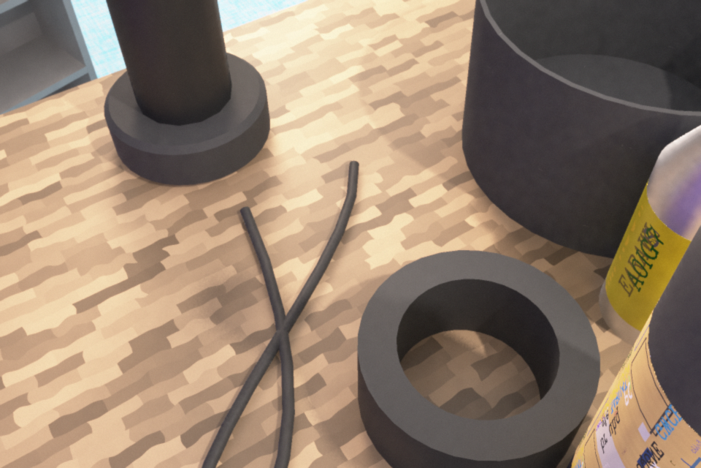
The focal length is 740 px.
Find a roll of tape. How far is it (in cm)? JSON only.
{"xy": [494, 311], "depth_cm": 38.9}
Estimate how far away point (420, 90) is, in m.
0.538
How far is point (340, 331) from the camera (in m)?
0.409
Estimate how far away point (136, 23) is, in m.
0.409
